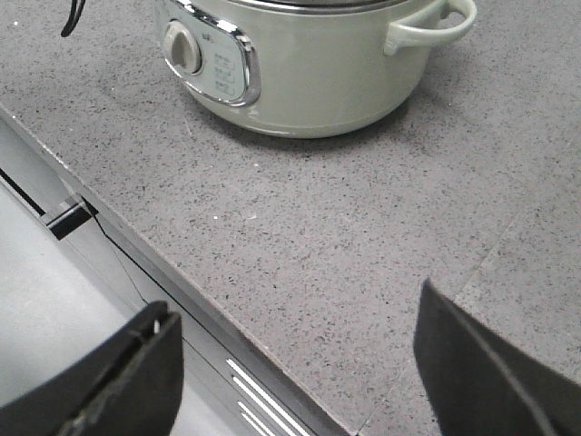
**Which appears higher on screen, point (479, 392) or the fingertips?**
The fingertips are higher in the photo.

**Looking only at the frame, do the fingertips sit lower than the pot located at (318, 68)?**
Yes.

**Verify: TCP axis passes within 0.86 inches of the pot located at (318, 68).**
No

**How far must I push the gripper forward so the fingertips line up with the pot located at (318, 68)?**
239 millimeters or so.

